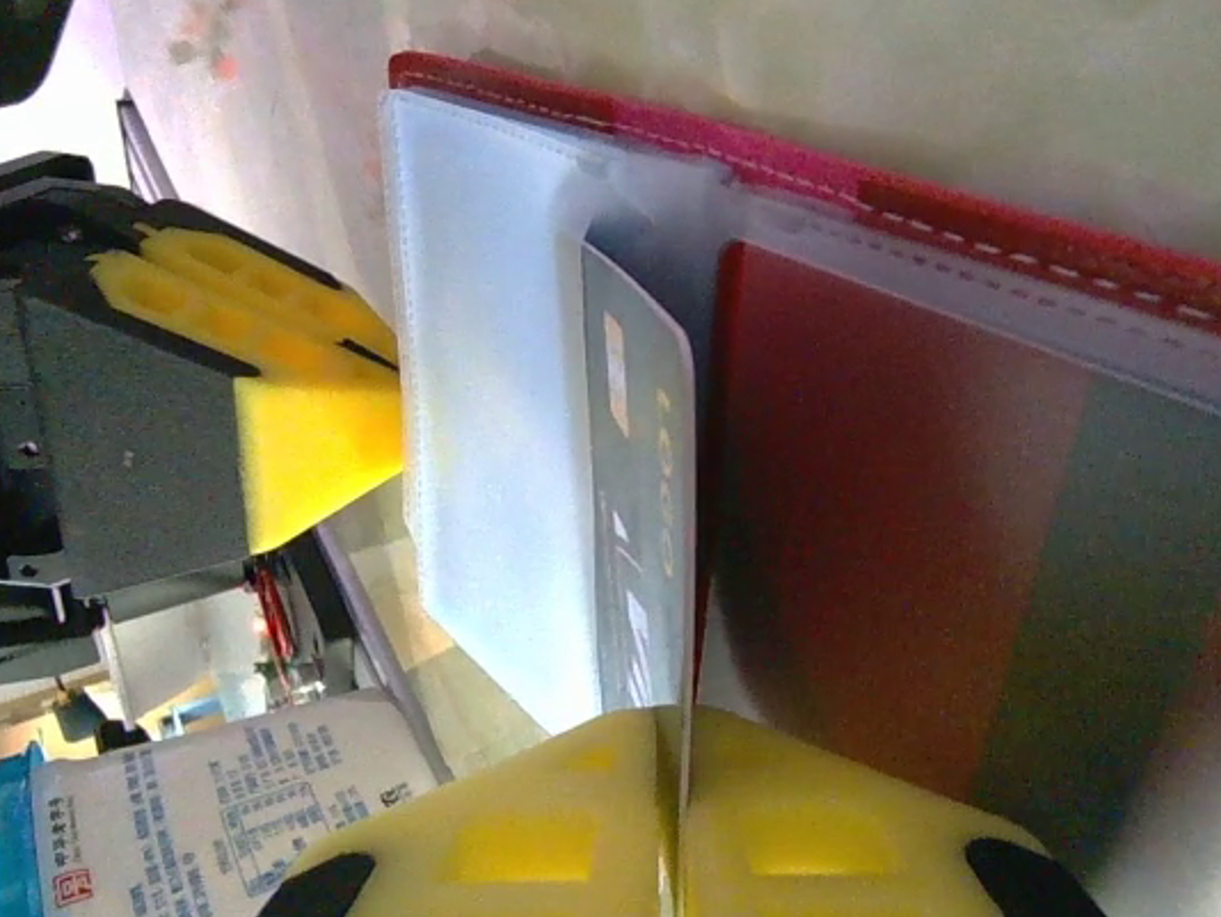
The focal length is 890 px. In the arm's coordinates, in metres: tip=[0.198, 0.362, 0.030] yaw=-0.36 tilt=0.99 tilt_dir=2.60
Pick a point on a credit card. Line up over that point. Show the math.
Credit card: at (643, 515)
Spot straight below the gripper: (774, 702)
Gap right in the picture ≈ -0.013 m
Gap up in the picture ≈ 0.021 m
Picture right, in the arm's axes = (cos(yaw), sin(yaw)) = (cos(-0.36), sin(-0.36)) = (0.936, -0.352)
Picture up, in the arm's axes = (-sin(yaw), cos(yaw)) = (0.352, 0.936)
Move = gap right × picture right + gap up × picture up = -0.013 × (0.936, -0.352) + 0.021 × (0.352, 0.936) = (-0.005, 0.024) m
Target = tip + move = (0.198, 0.362) + (-0.005, 0.024) = (0.193, 0.386) m
Length of the move = √((-0.005)² + 0.024²) = 0.025 m
Lined up already (within 0.02 m)? 0.025 ≥ 0.02, so no
